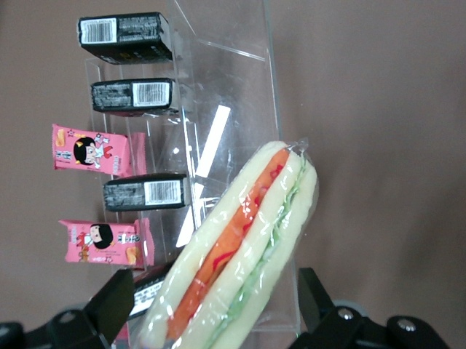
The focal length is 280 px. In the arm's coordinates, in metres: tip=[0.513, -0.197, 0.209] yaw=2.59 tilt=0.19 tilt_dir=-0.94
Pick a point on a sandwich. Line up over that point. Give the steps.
Sandwich: at (247, 240)
Where the gripper would land: (218, 271)
Offset right in the picture ≈ 0.016 m
Offset up in the picture ≈ 0.016 m
Picture right, in the arm's axes = (cos(yaw), sin(yaw)) = (cos(2.59), sin(2.59)) = (-0.852, 0.524)
Picture up, in the arm's axes = (-sin(yaw), cos(yaw)) = (-0.524, -0.852)
Move = offset right × picture right + offset up × picture up = 0.016 × (-0.852, 0.524) + 0.016 × (-0.524, -0.852) = (-0.022, -0.005) m
New position = tip + move = (0.513, -0.197) + (-0.022, -0.005) = (0.491, -0.202) m
Distance to move = √((-0.022)² + (-0.005)²) = 0.023 m
Lined up before moving (within 0.02 m)? 0.023 ≥ 0.02, so no
